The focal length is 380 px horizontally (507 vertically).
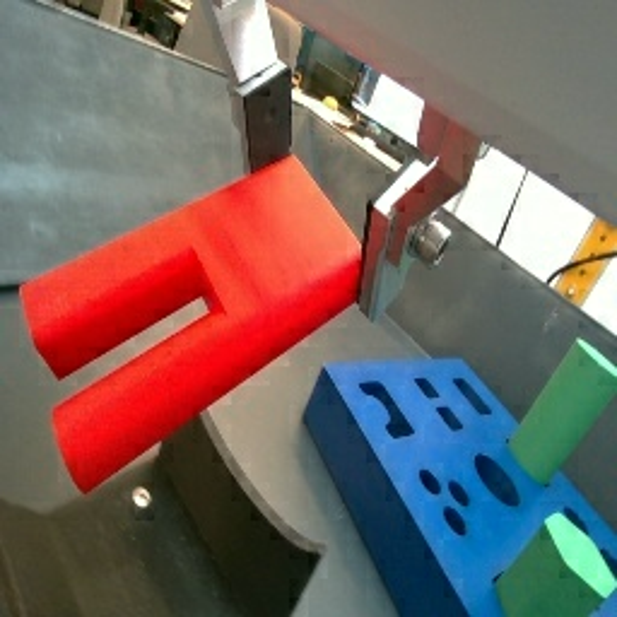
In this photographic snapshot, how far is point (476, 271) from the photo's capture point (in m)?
0.533

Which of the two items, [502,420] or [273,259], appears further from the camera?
[502,420]

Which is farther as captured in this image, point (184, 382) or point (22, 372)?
point (22, 372)

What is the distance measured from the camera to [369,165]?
620 millimetres

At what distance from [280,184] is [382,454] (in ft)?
0.664

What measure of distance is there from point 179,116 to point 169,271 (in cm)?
39.4

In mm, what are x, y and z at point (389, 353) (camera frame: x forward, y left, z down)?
(517, -121, 46)

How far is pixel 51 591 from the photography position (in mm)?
173

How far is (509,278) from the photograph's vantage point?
51.0 centimetres

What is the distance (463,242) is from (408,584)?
0.393 metres

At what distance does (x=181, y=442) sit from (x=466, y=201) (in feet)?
5.500

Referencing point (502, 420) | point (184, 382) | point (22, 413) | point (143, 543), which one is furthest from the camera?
point (502, 420)

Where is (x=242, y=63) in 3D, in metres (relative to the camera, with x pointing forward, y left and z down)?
(0.127, 0.020, -0.062)

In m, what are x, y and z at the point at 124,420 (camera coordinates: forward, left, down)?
(0.095, 0.045, 0.021)

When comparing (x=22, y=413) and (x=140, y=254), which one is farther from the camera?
(x=22, y=413)

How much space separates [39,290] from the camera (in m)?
0.106

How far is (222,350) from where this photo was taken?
10.5 centimetres

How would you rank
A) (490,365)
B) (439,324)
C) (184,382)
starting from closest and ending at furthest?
(184,382) → (490,365) → (439,324)

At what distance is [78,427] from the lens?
0.302ft

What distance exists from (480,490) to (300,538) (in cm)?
19.1

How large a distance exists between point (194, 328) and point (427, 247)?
68mm

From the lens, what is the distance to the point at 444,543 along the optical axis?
0.251m

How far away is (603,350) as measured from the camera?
0.452 m
